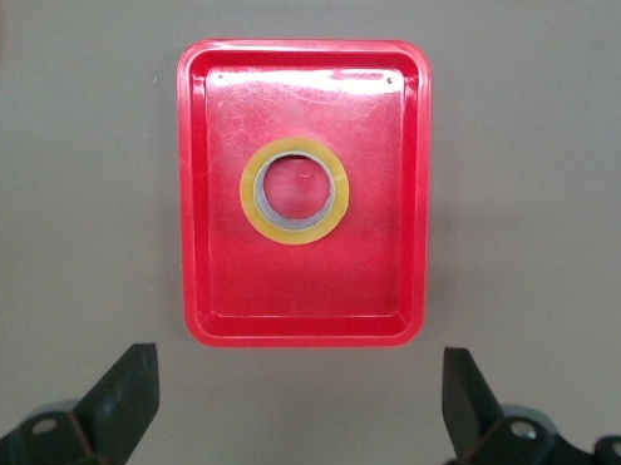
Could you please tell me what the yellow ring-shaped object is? It is a roll of tape.
Please report the distance between the lens and the tray located at <198, 255>. Give it in m. Answer in JSON. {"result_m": 0.532}
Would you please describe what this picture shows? A roll of yellowish tape sits in a red rectangular tray on a plain grey surface, with two black gripper fingers visible at the bottom corners.
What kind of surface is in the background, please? A plain grey surface
How far apart, point to point, are the tape located at <294, 191> and the tray located at <198, 255> (m)? Answer in JSON. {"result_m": 0.126}
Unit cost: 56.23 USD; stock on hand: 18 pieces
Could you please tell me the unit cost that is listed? The unit cost is 56.23 USD.
